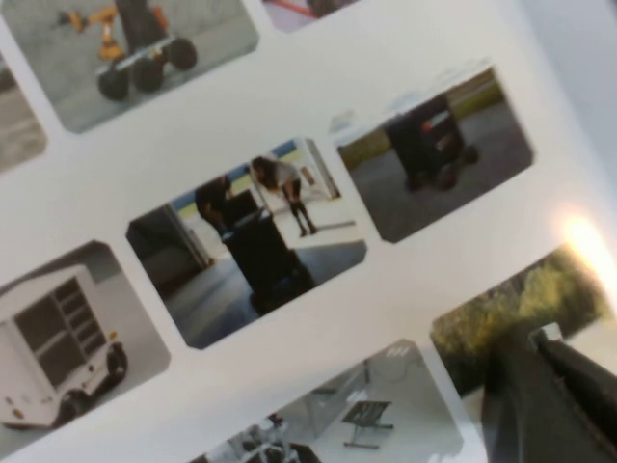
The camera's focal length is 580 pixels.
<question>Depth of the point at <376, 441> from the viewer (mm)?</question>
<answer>121 mm</answer>
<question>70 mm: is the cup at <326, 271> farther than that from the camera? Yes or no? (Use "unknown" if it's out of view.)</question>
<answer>unknown</answer>
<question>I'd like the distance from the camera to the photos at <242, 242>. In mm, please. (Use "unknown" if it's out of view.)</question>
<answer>116 mm</answer>
